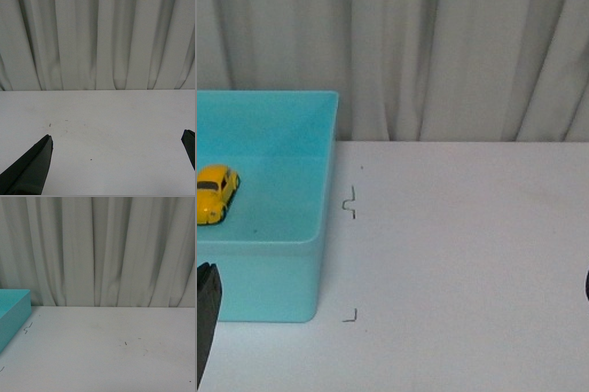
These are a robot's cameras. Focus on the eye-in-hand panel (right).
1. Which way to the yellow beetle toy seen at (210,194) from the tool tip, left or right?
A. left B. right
A
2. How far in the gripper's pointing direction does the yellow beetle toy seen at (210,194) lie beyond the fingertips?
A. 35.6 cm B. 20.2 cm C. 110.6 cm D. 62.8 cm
A
